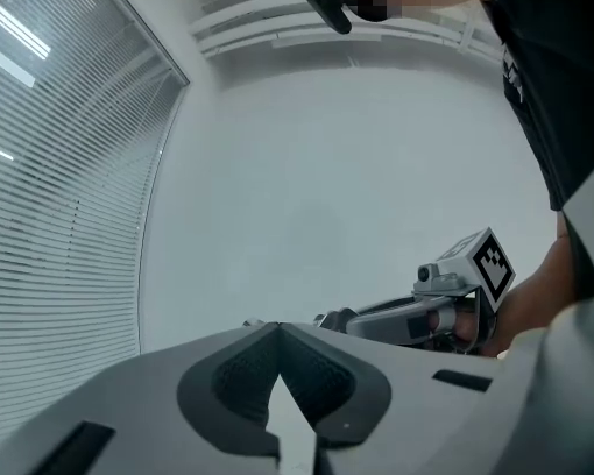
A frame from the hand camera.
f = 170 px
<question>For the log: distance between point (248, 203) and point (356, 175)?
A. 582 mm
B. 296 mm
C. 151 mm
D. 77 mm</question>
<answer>A</answer>
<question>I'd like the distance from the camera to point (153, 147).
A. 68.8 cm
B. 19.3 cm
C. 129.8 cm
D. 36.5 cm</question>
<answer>A</answer>
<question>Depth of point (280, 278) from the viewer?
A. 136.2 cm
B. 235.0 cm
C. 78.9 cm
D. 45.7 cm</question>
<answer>C</answer>
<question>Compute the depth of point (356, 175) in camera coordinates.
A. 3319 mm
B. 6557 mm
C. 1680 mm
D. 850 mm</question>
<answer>D</answer>
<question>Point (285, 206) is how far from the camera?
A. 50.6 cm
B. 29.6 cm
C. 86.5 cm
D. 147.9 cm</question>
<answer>C</answer>
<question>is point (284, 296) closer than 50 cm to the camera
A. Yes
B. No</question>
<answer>B</answer>
